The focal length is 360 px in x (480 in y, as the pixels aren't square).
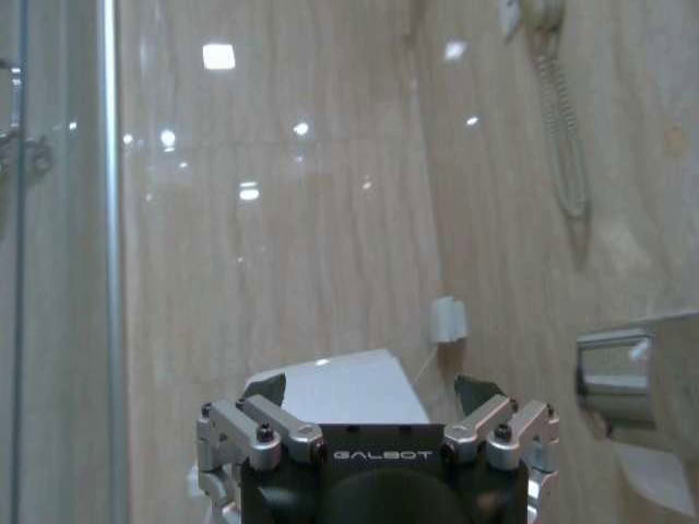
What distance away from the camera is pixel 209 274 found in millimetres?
1183

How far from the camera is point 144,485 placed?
3.442 ft

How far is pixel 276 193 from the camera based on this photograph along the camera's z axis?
4.172 ft

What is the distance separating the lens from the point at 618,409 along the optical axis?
1.719ft

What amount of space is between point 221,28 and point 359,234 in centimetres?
77.4

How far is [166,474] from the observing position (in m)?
1.064

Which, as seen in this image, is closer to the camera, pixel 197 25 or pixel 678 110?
pixel 678 110

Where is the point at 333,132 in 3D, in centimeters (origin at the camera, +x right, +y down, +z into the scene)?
(-7.6, -38.2, 134.9)

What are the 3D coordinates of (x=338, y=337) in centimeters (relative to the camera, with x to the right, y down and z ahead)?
(-5.4, 18.5, 123.0)

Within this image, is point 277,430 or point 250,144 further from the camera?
point 250,144

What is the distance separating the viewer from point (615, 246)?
24.37 inches

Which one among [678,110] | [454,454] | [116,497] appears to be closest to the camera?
[454,454]

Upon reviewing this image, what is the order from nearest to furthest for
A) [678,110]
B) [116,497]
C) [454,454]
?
[454,454], [678,110], [116,497]

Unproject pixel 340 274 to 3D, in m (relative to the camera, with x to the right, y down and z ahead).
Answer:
(-0.048, 0.021, 1.268)

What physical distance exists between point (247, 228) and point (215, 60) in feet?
1.619

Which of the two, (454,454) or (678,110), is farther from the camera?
(678,110)

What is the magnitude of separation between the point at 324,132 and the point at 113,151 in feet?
2.329

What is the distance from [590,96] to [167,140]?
123.0 cm

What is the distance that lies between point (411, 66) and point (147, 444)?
1.389m

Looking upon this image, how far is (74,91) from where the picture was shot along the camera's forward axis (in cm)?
118.1

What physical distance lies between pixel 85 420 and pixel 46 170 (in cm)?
61.3

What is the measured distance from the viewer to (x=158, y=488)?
1.054 metres

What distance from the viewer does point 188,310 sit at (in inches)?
45.37
